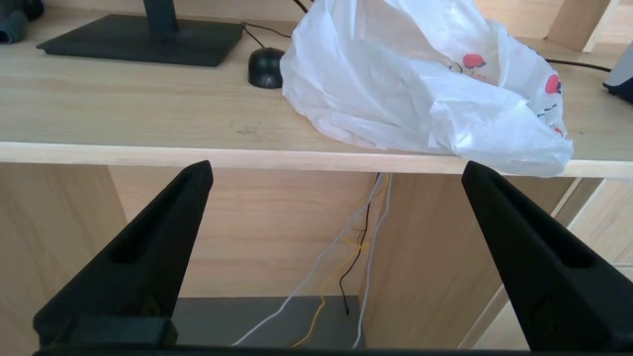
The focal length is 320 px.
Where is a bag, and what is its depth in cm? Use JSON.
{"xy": [425, 79], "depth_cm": 19.9}
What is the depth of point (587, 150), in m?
0.299
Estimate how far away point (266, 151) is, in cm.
26.4
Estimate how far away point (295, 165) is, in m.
0.270
